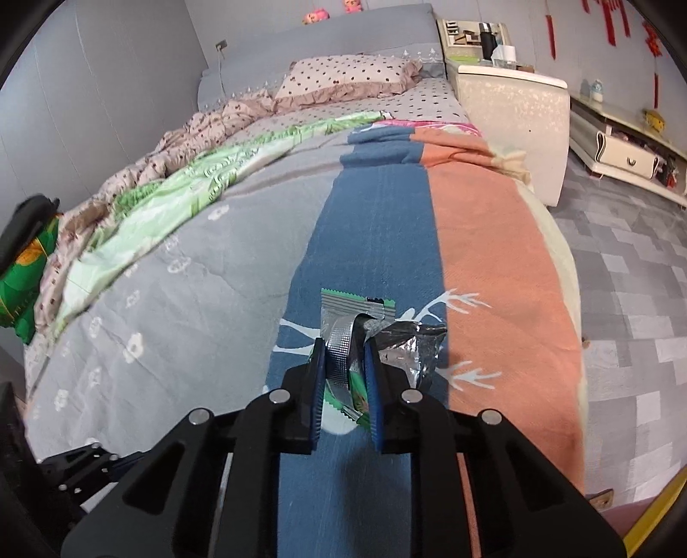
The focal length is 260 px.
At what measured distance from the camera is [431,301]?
0.182 m

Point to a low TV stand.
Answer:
(623,150)

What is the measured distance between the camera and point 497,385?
0.435ft

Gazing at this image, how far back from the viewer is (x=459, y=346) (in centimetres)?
15.6

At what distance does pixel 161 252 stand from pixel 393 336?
464mm

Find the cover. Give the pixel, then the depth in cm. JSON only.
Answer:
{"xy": [378, 223], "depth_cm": 26.0}

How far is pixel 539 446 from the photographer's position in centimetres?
10.1

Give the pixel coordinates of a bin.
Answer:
(657,520)

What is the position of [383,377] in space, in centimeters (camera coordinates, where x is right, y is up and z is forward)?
(1.4, -3.5, 8.8)

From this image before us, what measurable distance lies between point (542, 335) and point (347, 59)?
63.65 inches

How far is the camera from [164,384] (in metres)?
0.207

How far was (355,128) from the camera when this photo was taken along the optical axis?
49.2 cm

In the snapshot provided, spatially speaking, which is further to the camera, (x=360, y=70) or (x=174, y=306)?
(x=360, y=70)

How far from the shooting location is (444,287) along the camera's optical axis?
7.34 inches

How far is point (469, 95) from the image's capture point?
26.94 inches

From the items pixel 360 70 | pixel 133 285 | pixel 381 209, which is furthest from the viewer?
pixel 360 70

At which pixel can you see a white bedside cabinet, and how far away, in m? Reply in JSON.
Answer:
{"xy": [511, 125], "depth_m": 0.696}

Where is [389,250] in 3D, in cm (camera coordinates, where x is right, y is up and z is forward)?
(3.9, 2.5, 23.0)

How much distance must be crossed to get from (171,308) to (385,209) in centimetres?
28.5

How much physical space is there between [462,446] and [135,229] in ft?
2.469

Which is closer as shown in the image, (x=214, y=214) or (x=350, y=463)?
(x=350, y=463)
